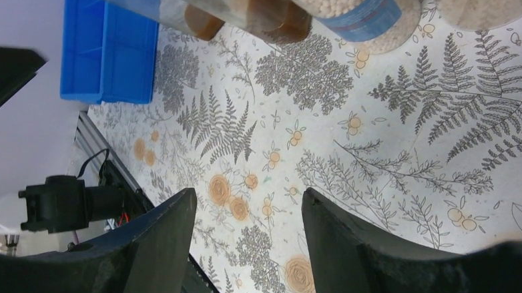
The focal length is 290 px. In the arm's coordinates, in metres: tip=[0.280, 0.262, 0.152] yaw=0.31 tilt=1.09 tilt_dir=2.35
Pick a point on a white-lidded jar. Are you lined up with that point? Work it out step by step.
White-lidded jar: pixel (373, 18)
Spot straight below the gripper: (357, 180)
Gap right in the image ≈ 0.039 m
Gap up in the image ≈ 0.111 m
Image right, in the arm's axes = (cos(yaw), sin(yaw)) = (cos(0.31), sin(0.31)) = (0.952, 0.305)
Image up, in the arm's axes = (-sin(yaw), cos(yaw)) = (-0.305, 0.952)
Move = gap right · image right + gap up · image up = 0.039 · (0.952, 0.305) + 0.111 · (-0.305, 0.952) = (0.003, 0.118) m
New position = tip + move = (0.280, 0.262) + (0.003, 0.118) = (0.283, 0.380) m
Distance to move = √(0.003² + 0.118²) = 0.118 m
Lined up (within 0.02 m)? 0.118 ≥ 0.02, so no
